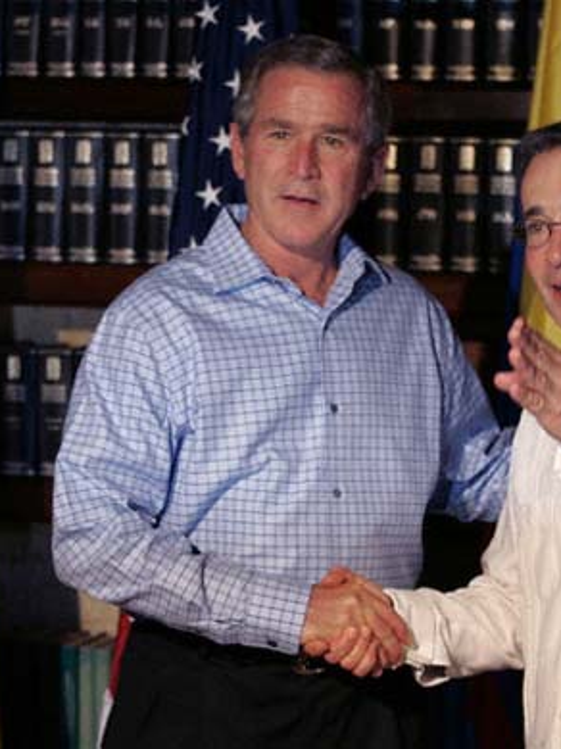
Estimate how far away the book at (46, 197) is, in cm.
372.3
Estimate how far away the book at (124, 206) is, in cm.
369.3
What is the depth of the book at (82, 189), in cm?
370.5
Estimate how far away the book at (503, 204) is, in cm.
355.5
